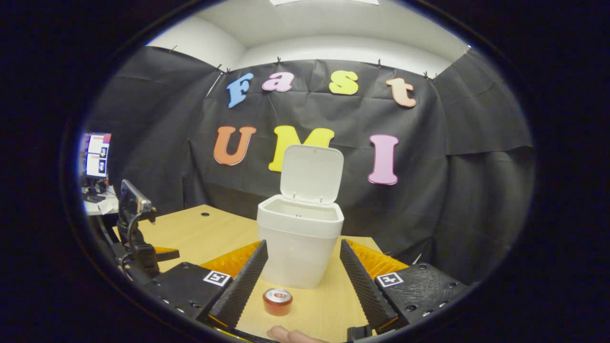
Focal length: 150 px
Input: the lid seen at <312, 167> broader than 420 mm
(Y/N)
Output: N
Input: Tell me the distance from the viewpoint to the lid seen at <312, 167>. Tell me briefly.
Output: Around 485 mm.
